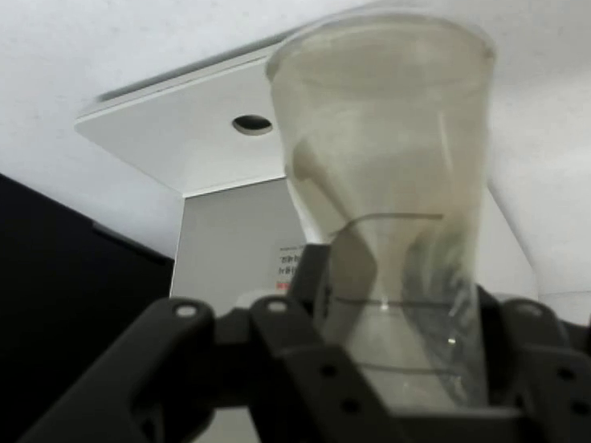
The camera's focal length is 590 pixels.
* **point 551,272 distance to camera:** 21.4 in
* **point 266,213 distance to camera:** 13.9 in
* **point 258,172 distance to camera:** 13.8 in
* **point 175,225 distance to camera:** 20.0 in
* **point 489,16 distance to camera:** 10.0 in
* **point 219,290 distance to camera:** 13.8 in
